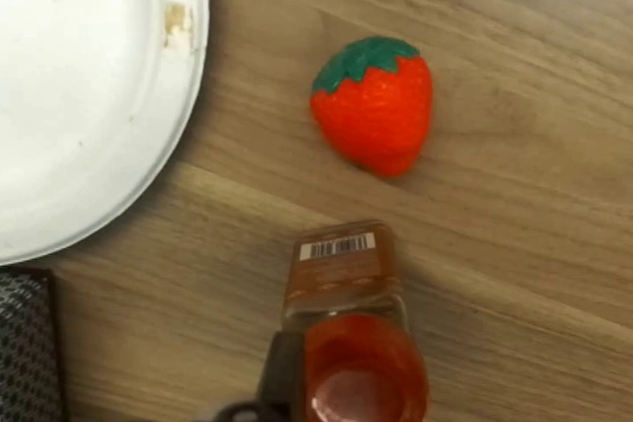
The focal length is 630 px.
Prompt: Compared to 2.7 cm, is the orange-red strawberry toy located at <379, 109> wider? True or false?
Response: True

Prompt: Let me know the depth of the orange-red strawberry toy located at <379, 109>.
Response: Approximately 21.6 cm

